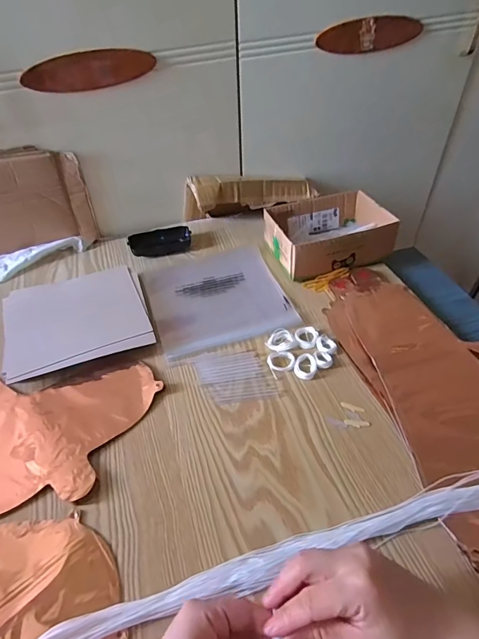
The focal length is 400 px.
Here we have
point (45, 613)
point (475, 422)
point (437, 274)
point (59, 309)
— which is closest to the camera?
point (45, 613)

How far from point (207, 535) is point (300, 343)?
26.5 cm

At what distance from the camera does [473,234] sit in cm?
121.7

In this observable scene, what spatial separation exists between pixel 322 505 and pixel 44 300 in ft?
1.548

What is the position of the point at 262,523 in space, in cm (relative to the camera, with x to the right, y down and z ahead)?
(2.2, 19.9, 39.6)

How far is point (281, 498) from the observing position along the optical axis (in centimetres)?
41.2

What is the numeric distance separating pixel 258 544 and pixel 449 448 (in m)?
0.231

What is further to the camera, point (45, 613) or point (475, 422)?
point (475, 422)

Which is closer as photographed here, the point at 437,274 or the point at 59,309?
the point at 59,309

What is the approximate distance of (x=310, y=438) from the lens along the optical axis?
45.9cm

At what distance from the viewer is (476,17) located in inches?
27.25

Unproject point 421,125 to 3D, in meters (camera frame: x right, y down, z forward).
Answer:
(0.380, -0.405, 0.843)

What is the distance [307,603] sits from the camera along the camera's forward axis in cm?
26.7

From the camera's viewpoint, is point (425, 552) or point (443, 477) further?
point (443, 477)

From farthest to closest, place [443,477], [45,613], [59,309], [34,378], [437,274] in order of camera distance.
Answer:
[437,274] > [59,309] > [34,378] > [443,477] > [45,613]

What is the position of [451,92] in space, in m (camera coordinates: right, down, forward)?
(0.414, -0.445, 0.788)

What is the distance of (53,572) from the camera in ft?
1.204

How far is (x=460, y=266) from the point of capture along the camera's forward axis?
1310 mm

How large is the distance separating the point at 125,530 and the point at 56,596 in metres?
0.075

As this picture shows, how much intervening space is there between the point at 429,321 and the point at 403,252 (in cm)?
21.0

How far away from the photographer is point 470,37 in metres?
0.718

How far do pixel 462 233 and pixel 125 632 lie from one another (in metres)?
1.306

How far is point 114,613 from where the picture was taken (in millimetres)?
341
